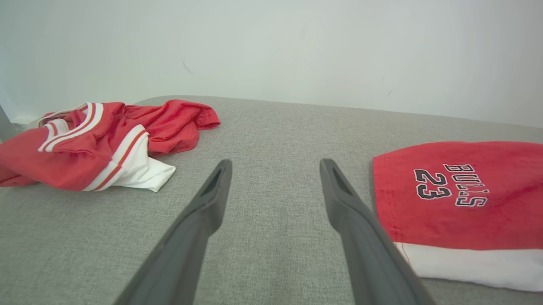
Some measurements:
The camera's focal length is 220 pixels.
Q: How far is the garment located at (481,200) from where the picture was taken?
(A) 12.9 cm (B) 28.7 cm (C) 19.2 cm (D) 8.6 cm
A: (C) 19.2 cm
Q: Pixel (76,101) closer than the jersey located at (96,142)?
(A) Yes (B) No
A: (B) No
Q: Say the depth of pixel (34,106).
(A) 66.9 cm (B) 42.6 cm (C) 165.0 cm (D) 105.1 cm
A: (A) 66.9 cm
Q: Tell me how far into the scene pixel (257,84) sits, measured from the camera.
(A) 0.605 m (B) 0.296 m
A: (A) 0.605 m
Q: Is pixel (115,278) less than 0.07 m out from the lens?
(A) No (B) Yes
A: (A) No
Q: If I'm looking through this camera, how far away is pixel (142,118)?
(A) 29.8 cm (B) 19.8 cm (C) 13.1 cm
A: (A) 29.8 cm
